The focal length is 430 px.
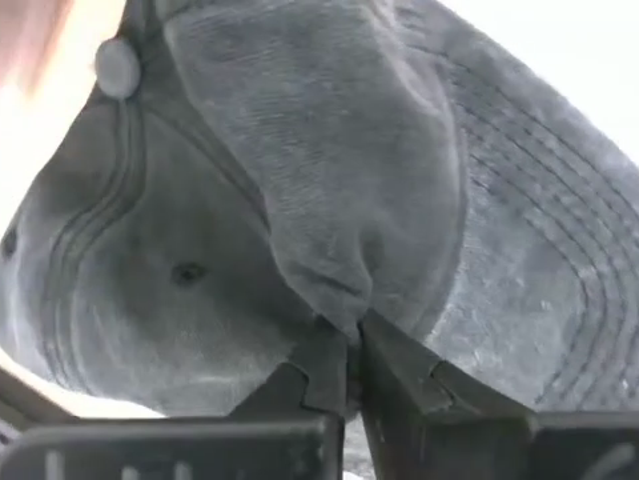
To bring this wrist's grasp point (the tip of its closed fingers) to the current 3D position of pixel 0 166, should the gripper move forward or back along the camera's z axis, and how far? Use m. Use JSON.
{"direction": "forward", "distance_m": 0.055}

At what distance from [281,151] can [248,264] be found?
0.030 m

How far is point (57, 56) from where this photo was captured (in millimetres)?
147

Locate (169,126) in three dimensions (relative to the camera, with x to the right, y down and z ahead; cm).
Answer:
(-3.8, -2.9, 10.8)

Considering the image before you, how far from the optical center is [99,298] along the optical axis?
11.0cm

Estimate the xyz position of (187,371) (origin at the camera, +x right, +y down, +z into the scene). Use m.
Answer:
(-0.034, 0.034, 0.108)

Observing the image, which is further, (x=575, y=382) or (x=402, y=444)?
(x=575, y=382)

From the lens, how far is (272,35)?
0.098 meters

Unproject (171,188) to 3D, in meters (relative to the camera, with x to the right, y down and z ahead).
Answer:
(-0.039, -0.013, 0.111)

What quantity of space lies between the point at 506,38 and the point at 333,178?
7.2 centimetres

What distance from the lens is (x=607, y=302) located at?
0.121 m

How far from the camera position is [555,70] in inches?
5.09

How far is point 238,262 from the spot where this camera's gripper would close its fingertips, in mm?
31

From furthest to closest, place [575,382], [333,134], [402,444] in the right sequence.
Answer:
[575,382] → [333,134] → [402,444]

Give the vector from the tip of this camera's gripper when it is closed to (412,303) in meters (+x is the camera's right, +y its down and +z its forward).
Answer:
(0.017, -0.004, 0.000)

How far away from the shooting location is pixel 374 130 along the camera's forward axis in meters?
0.104

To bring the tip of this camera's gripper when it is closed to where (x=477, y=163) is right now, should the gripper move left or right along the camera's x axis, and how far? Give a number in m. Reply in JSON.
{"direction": "right", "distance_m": 0.035}

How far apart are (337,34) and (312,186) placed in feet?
0.113

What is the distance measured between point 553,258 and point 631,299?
0.024m

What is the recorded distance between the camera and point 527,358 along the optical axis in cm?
12.3

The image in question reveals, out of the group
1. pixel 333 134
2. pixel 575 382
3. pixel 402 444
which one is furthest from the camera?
pixel 575 382

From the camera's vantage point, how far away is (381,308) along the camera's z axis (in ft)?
0.354

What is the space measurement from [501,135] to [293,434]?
10.2 cm

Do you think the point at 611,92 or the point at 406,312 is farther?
the point at 611,92

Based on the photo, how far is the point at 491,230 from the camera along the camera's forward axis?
11.6 centimetres

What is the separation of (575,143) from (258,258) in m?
0.088
